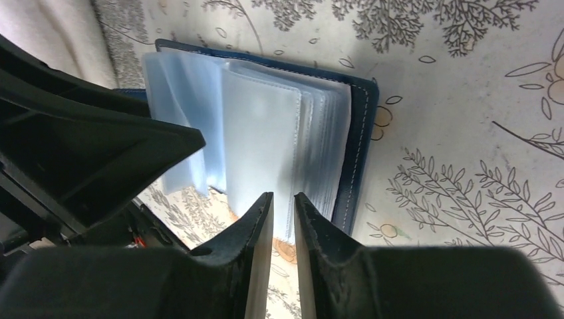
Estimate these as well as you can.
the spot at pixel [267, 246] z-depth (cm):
12.2
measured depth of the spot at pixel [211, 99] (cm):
17.6
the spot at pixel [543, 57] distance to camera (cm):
8.6
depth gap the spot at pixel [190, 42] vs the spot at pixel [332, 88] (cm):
5.7
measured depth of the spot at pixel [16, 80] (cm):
11.1
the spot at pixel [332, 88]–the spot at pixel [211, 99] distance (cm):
8.1
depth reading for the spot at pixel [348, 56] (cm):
12.4
